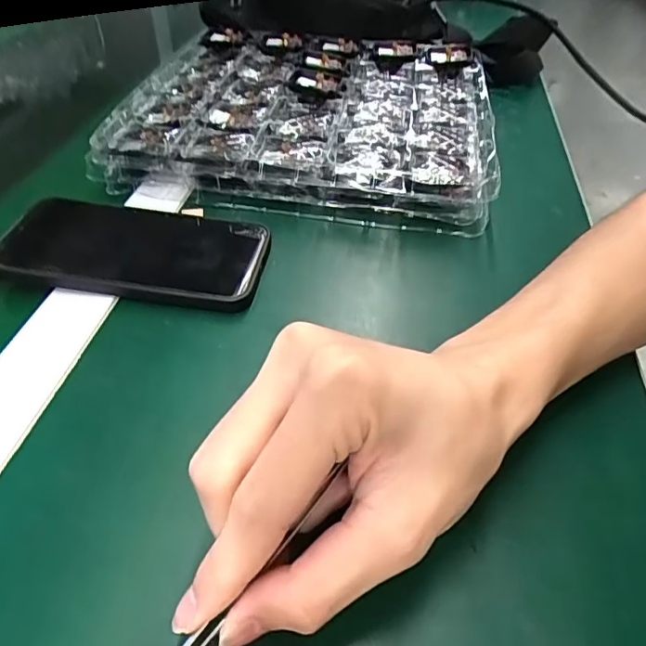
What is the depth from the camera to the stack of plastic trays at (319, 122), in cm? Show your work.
Edges: (90, 135), (502, 179)
Physical span parallel to the image plane ≈ 35.4 cm
Apparent span = √((502 − 90)² + (179 − 135)²) = 414 px
Focal length ≈ 520 px
Distance from the camera = focal length × physical span / apparent span = 520 × 35.4 / 414 = 44.5 cm
